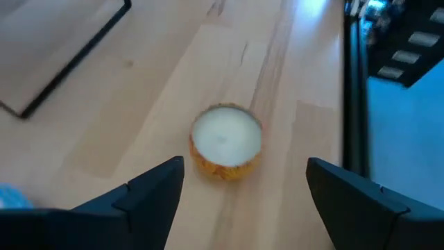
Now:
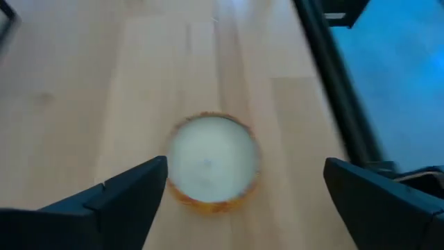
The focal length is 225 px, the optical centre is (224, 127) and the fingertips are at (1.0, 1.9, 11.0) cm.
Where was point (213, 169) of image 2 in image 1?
[226, 144]
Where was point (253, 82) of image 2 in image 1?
[283, 98]
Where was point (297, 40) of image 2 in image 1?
[334, 79]
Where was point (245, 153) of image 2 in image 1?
[253, 141]
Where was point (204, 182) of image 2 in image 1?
[215, 150]
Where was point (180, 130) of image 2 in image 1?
[212, 110]
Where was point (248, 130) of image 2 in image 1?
[261, 126]
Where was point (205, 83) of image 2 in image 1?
[244, 86]
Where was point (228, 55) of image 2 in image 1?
[270, 73]
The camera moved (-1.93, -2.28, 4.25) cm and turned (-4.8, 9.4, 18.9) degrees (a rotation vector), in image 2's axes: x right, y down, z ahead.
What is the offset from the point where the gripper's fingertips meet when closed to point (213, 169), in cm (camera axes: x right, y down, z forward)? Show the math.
Same point in image 1: (226, 144)
Lens distortion: small
Without the rotation = (226, 144) rotated by (4.8, -9.4, -18.9) degrees = (192, 130)
Parallax in y = 130 - 169 = -39 px
Pixels from centre = 130 - 127 = 3 px
Depth = (focal length * move down - pixels from centre * move ahead) / parallax = (225 * (-2.28) - 3 * 4.25) / (-39) = (-513 - 12.75) / (-39) = -525.75 / (-39) = 13.5 cm
Right of the camera = (x - centre x) * depth / focal length = (213 - 224) * 13.5 / 225 = -0.7 cm
Down from the camera = (y - centre y) * depth / focal length = (169 - 127) * 13.5 / 225 = 2.5 cm
From the fingertips = (right, down, depth) - fingertips = (-0.7, 2.5, 13.5) - (1.0, 1.9, 11.0) = (-1.7, 0.6, 2.5) cm
Is that point where the fingertips would close? no
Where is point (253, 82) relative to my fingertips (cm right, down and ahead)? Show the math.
Same point in image 1: (283, 98)
Lens distortion: small
Without the rotation = (283, 98) rotated by (4.8, -9.4, -18.9) degrees = (231, 68)
Parallax in x = 231 - 253 = -22 px
Pixels from centre = 231 - 224 = 7 px
Depth = (focal length * move right - pixels from centre * move ahead) / parallax = (225 * (-1.93) - 7 * 4.25) / (-22) = (-434.25 - 29.75) / (-22) = -464 / (-22) = 21.1 cm
Right of the camera = (x - centre x) * depth / focal length = (253 - 224) * 21.1 / 225 = 2.7 cm
Down from the camera = (y - centre y) * depth / focal length = (82 - 127) * 21.1 / 225 = -4.2 cm
From the fingertips = (right, down, depth) - fingertips = (2.7, -4.2, 21.1) - (1.0, 1.9, 11.0) = (1.7, -6.1, 10.1) cm
Is that point where the fingertips would close? no
